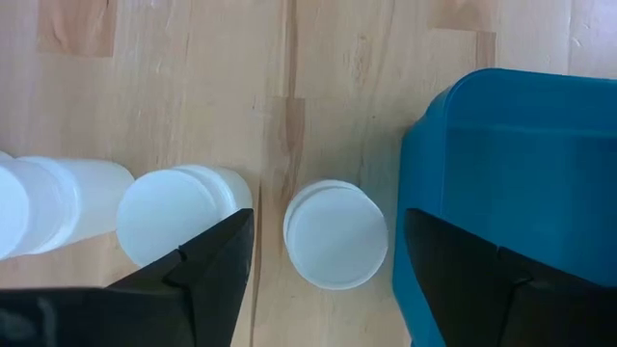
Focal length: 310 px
What's the distance from my viewpoint to the basket @ (525, 173)? Answer: roughly 0.185 m
Camera distance of the point at (215, 249)? Answer: roughly 0.076 m
Guess how far the point at (15, 219) is from the lens. Answer: roughly 0.108 m
From the camera's point of view, how much farther is the point at (276, 211) than the point at (308, 204)? Answer: roughly 0.071 m
Check: the point at (531, 265) nearer than 0.1 m to camera? Answer: yes
Depth to the point at (492, 208), please. Answer: roughly 0.184 m
What's the depth to the point at (30, 128)? Answer: roughly 0.177 m
Let me check the distance from the point at (492, 208) to the point at (15, 219). Answer: roughly 0.224 m
